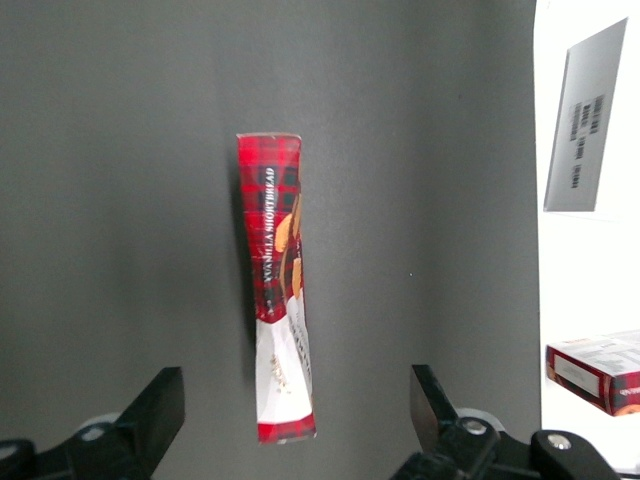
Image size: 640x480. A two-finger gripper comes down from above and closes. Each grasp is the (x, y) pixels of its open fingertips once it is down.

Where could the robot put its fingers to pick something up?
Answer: [[239, 292], [297, 288]]

